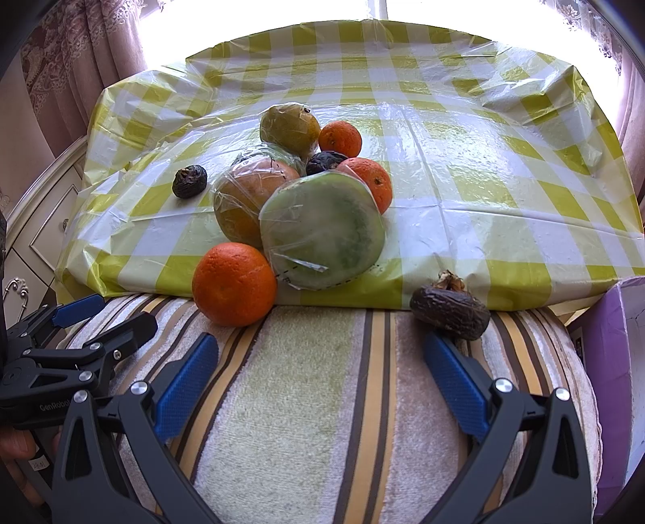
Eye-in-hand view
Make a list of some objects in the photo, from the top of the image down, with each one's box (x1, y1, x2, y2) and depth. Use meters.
- plastic-wrapped yellow fruit: [260, 102, 320, 161], 0.187 m
- orange fruit: [318, 121, 362, 158], 0.186 m
- dark dried mangosteen: [306, 151, 348, 175], 0.165 m
- plastic-wrapped yellow fruit: [214, 156, 299, 249], 0.137 m
- orange fruit: [336, 158, 393, 214], 0.140 m
- dark dried mangosteen: [172, 165, 207, 199], 0.207 m
- plastic-wrapped green melon: [259, 171, 385, 290], 0.120 m
- orange fruit: [192, 242, 277, 327], 0.110 m
- dark dried mangosteen: [410, 271, 491, 341], 0.100 m
- striped cushion: [62, 295, 601, 524], 0.081 m

